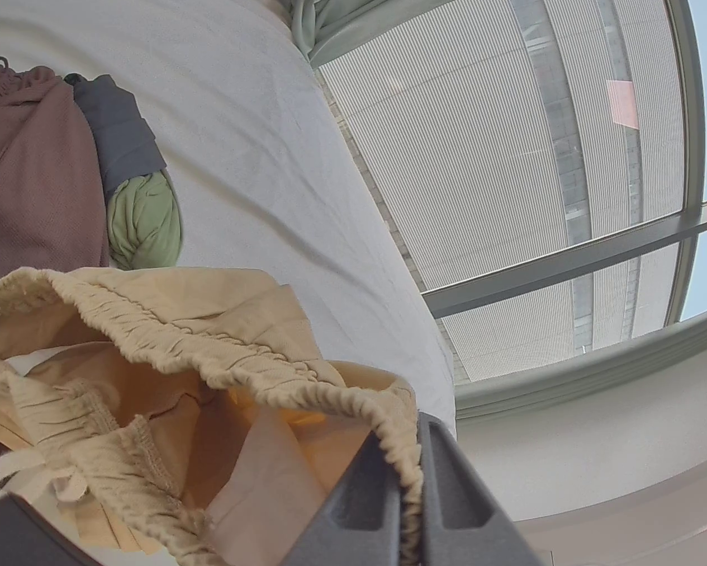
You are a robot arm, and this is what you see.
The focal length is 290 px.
> Which one's nearer, the surface at (x=362, y=135) or the surface at (x=261, y=53)? Answer in JSON.
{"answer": "surface at (x=261, y=53)"}
> Work out how far the surface at (x=323, y=223) is from the camera's viewpoint. [cm] No need to be exact. Answer in JSON.
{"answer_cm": 73}
> What depth does the camera see the surface at (x=309, y=112) at? [cm] No need to be exact. Answer in JSON.
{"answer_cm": 83}
> what is distance of the surface at (x=547, y=485) to the camera
[cm] No need to be exact. Answer in JSON.
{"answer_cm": 139}
> Depth estimate for the surface at (x=444, y=43), please. [cm] No need to be exact. Answer in JSON.
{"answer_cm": 86}
> I'm checking: the surface at (x=560, y=483) further than 280 cm from the camera? Answer in JSON.
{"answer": false}
> Checking: how far is the surface at (x=261, y=53) from the surface at (x=444, y=43)? [cm] No need to be exact. Answer in JSON.
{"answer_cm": 70}
